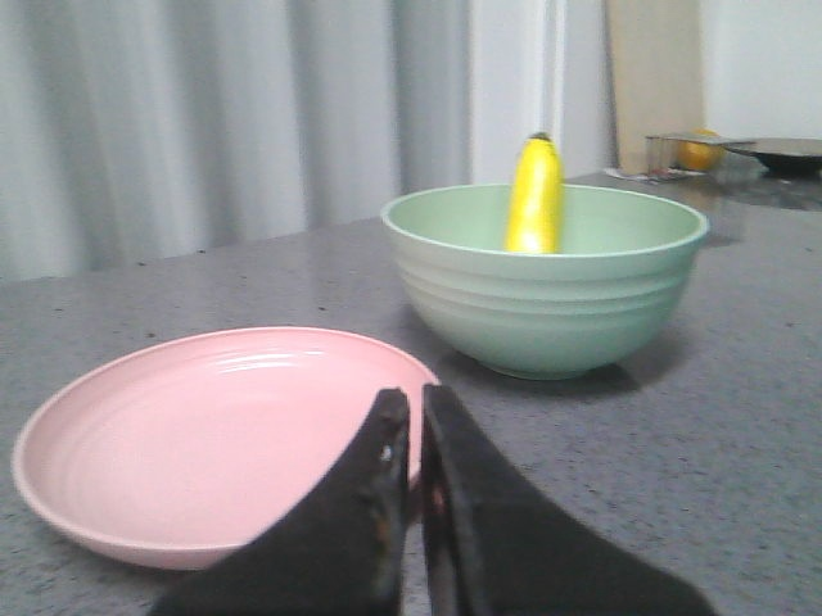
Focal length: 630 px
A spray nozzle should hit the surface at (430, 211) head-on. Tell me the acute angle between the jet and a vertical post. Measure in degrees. 73
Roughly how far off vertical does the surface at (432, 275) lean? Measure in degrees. 12
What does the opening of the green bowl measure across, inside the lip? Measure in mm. 191
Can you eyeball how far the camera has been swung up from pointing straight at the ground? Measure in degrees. 68
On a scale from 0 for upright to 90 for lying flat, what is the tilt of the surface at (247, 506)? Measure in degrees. 88
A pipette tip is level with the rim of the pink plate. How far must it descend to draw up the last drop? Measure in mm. 25
